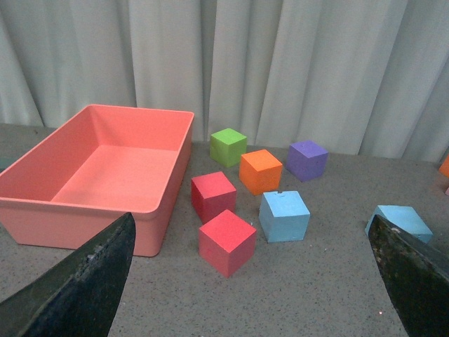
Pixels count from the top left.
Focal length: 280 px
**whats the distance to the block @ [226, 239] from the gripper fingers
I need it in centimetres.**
about 29.2 centimetres

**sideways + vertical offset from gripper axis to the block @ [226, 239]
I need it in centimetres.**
0.6 centimetres to the left, 20.4 centimetres down

